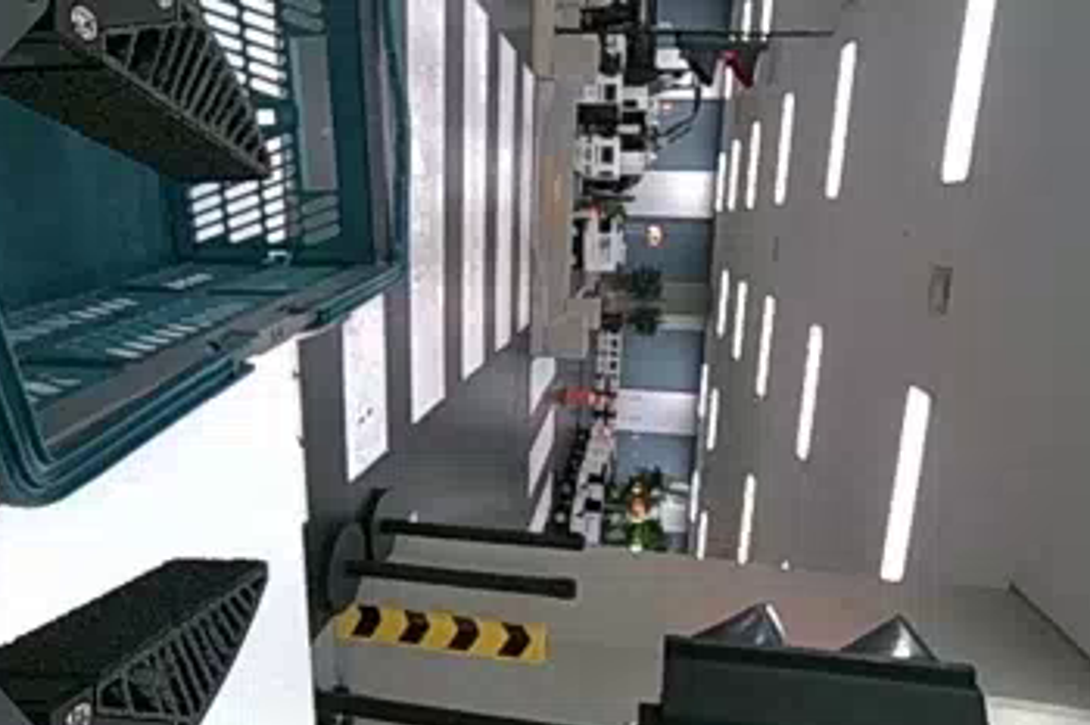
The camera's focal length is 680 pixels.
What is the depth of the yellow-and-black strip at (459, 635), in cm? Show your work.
Real size ≈ 78.2 cm
Endpoints: (337, 622), (545, 645)
Size in pixels = sqrt((545 - 337)^2 + (645 - 622)^2) = 209 px
Depth = focal length * real size / size in pixels = 680 * 78.2 / 209 = 254.4 cm
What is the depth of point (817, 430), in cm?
590.3
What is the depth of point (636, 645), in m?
2.386
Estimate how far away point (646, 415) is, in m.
13.650
